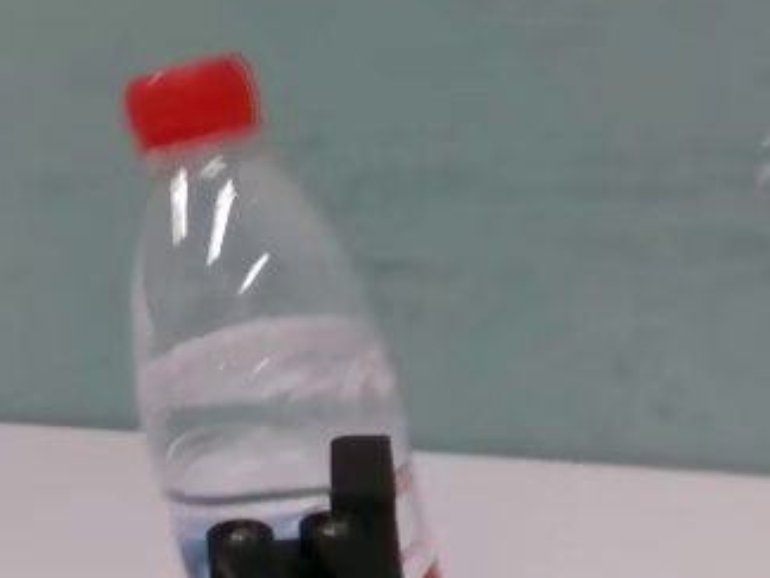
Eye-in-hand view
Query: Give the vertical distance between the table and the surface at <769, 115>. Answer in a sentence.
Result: Measured up from the table, the surface at <769, 115> is at 6 inches.
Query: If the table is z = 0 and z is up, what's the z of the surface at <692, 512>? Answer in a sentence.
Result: The surface at <692, 512> is 0 inches above the table.
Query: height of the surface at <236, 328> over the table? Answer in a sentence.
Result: The surface at <236, 328> is 7 inches above the table.
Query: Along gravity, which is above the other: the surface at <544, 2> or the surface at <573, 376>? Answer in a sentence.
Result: Of the surface at <544, 2> and the surface at <573, 376>, the surface at <544, 2> is higher.
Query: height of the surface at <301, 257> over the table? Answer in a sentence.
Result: The surface at <301, 257> is 7 inches above the table.
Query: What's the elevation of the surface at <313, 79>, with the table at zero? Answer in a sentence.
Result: The surface at <313, 79> is 7 inches above the table.
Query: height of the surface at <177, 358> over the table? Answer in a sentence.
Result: Relative to the table, the height of the surface at <177, 358> is 6 inches.
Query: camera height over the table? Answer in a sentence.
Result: The lens's height over the table is 9 inches.
